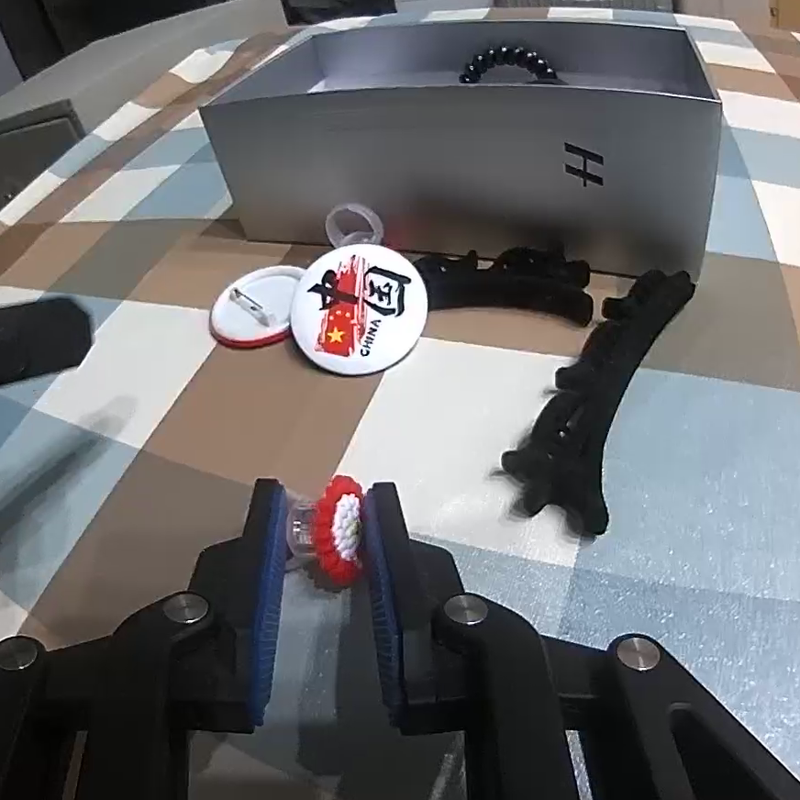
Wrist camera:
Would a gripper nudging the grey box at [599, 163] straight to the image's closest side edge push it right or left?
Right.

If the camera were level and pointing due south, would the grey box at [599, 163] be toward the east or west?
West.

